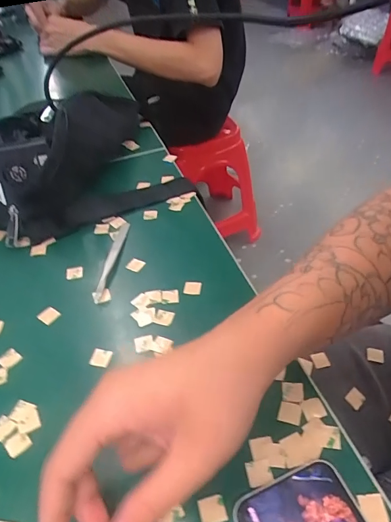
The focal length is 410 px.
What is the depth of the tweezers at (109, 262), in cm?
42.6
